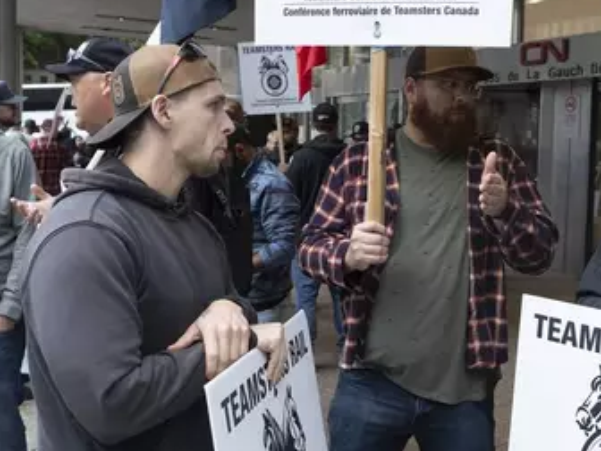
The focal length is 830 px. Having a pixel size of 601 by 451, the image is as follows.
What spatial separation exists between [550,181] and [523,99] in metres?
1.22

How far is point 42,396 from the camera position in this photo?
183 cm

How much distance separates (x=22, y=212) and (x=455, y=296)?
5.91 feet

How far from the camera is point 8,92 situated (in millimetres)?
6942

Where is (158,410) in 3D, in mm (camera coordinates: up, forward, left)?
(-368, 1660, 282)

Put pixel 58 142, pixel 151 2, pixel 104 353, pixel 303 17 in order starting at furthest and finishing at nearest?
pixel 151 2, pixel 58 142, pixel 303 17, pixel 104 353

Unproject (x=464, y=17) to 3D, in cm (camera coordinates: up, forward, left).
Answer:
(57, 225, -45)

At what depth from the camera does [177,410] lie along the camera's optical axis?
1.69 metres

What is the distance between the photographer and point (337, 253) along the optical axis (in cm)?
265

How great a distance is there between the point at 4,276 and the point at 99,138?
1816mm

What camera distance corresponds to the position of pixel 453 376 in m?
2.64

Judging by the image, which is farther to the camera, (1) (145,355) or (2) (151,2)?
(2) (151,2)

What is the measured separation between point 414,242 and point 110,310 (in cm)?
132

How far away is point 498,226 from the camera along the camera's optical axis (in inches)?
106

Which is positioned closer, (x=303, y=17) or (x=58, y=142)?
(x=303, y=17)

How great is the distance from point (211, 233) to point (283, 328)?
333 millimetres

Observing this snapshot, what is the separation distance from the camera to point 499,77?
11096mm

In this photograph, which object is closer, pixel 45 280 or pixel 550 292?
pixel 45 280

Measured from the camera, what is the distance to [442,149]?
2778 mm

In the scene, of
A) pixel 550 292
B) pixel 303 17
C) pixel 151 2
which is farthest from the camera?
pixel 151 2

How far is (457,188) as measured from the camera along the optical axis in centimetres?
274

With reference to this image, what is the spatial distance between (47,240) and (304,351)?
0.74 metres

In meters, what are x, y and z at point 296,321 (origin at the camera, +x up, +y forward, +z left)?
(-0.24, 2.09, 0.01)
